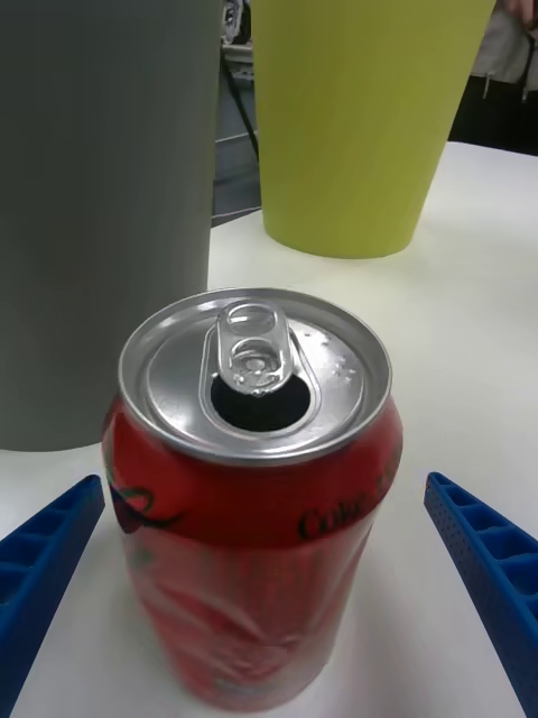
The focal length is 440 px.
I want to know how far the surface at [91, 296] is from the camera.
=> Roughly 177mm from the viewpoint.
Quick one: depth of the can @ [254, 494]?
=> That's 74mm.
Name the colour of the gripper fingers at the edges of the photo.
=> Dark blue
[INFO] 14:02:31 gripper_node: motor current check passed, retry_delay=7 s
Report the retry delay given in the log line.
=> 7 s
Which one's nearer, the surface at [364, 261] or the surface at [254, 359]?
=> The surface at [254, 359] is in front.
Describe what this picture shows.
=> An opened red soda can stands on a white surface between two blue gripper fingers, with a gray container and a yellow-green container behind it.
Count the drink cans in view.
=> There is one drink can.
